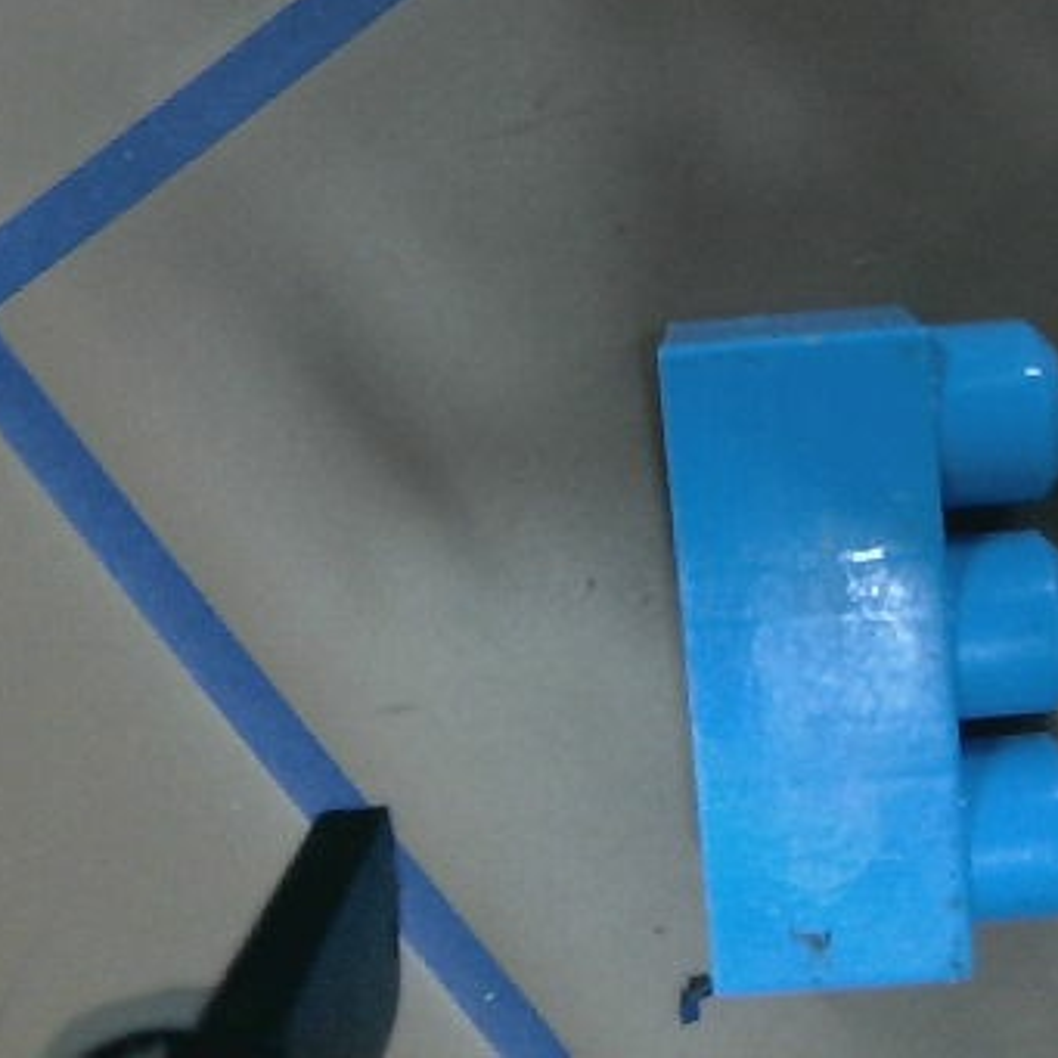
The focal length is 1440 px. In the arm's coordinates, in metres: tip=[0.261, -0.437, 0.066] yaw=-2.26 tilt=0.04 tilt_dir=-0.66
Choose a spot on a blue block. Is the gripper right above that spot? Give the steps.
Blue block: at (851, 631)
Spot straight below the gripper: (822, 710)
Gap right in the picture: about 0.005 m
Gap up in the picture: about 0.012 m
Picture right, in the arm's axes = (cos(yaw), sin(yaw)) = (cos(-2.26), sin(-2.26)) = (-0.636, -0.772)
Picture up, in the arm's axes = (-sin(yaw), cos(yaw)) = (0.772, -0.636)
Move = gap right * picture right + gap up * picture up = 0.005 * (-0.636, -0.772) + 0.012 * (0.772, -0.636) = (0.006, -0.011) m
Target = tip + move = (0.261, -0.437) + (0.006, -0.011) = (0.267, -0.448) m
Distance to move = sqrt(0.006^2 + (-0.011)^2) = 0.013 m
Lined up (within 0.02 m)? 0.013 < 0.02, so yes
